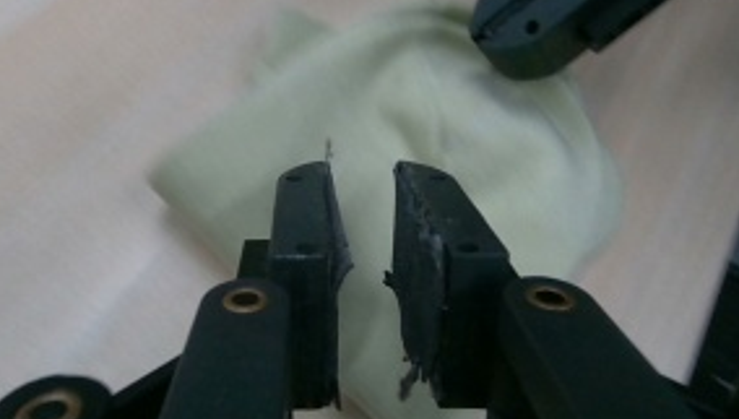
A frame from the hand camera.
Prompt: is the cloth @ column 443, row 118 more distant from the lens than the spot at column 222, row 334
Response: yep

